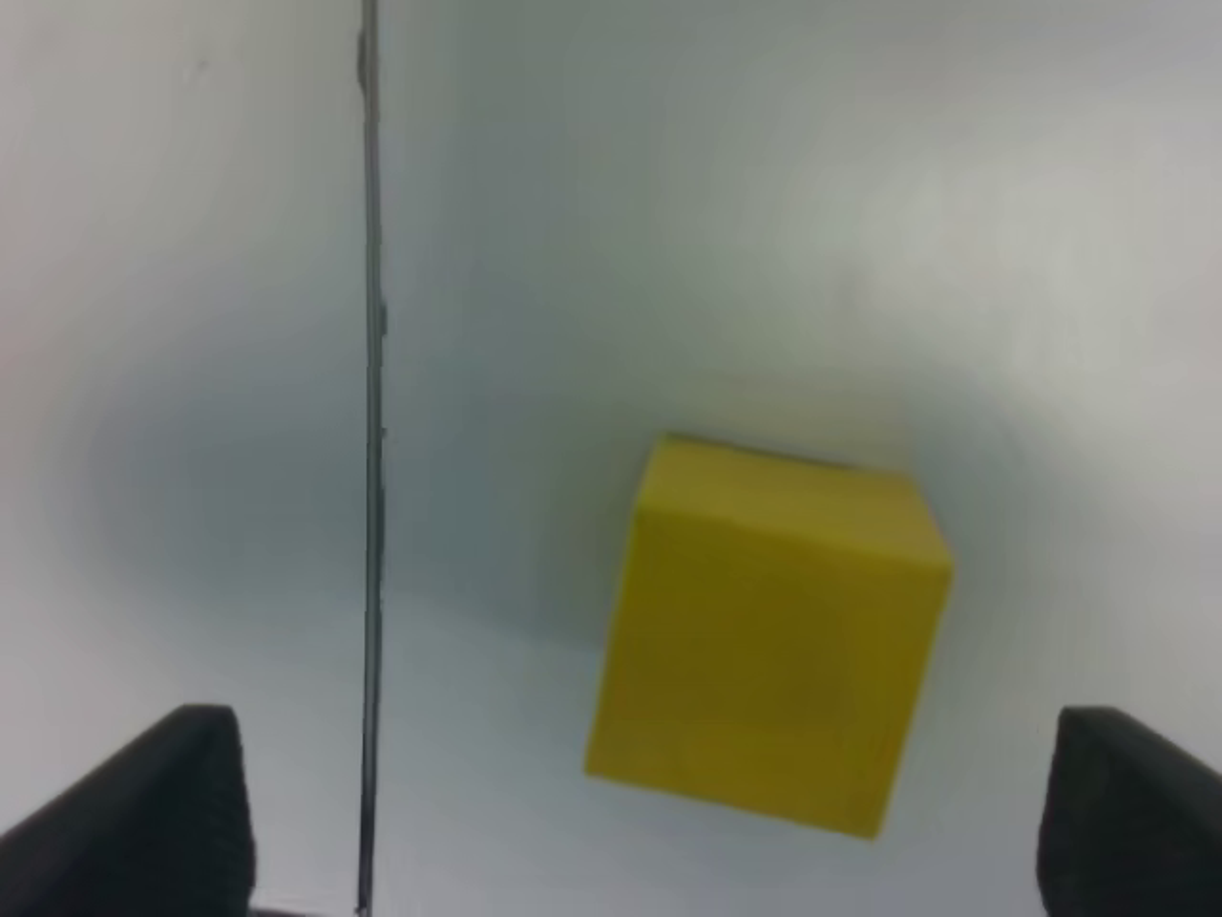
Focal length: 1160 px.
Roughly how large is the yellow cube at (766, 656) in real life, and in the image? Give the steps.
Actual span ≈ 5.3 cm
Edges: (732, 804), (811, 463)
Span in the image = √((811 − 732)² + (804 − 463)²) = 350 px
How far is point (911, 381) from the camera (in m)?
0.17
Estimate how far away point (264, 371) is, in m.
0.19
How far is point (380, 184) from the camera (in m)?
0.18
